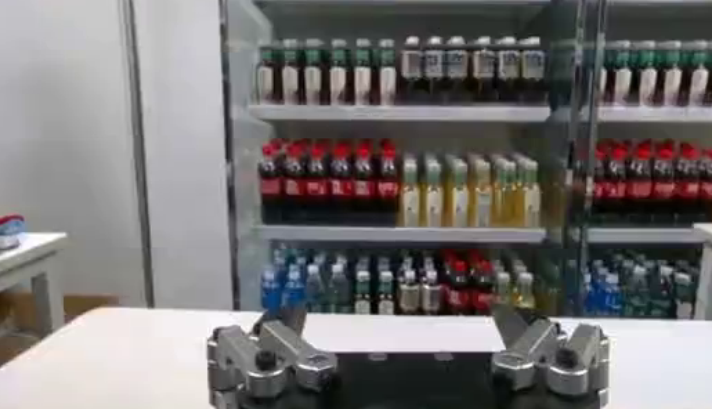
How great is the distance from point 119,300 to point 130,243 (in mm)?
283

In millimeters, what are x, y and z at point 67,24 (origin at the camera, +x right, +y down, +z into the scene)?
(-1239, -775, 1989)

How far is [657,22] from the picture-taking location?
1.47m

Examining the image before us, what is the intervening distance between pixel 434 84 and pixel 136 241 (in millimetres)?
1535

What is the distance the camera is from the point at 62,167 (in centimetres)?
209.3

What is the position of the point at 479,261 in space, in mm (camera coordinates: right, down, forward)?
(388, 180, 1422)

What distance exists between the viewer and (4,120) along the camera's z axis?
208.3 cm

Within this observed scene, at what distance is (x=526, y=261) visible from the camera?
4.915ft

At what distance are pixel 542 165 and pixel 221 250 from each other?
56.57 inches

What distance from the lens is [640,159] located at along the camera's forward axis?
133.3cm

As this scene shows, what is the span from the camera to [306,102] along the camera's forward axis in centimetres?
139.4

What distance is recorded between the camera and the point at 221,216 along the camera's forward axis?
2.08 m

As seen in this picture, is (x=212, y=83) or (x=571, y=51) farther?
(x=212, y=83)

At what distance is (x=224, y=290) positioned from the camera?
215.1cm

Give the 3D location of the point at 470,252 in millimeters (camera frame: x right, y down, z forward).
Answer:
(382, 158, 1502)

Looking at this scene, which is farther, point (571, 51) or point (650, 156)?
point (650, 156)

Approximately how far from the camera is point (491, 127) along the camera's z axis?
1.65 metres

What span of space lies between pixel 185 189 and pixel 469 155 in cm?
127.2

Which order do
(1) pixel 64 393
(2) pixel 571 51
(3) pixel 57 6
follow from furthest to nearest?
(3) pixel 57 6 → (2) pixel 571 51 → (1) pixel 64 393

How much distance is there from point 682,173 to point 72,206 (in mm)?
2408

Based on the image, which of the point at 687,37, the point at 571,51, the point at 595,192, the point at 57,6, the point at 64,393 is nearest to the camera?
the point at 64,393

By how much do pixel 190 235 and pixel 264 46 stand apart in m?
1.07

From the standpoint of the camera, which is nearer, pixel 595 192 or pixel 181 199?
pixel 595 192
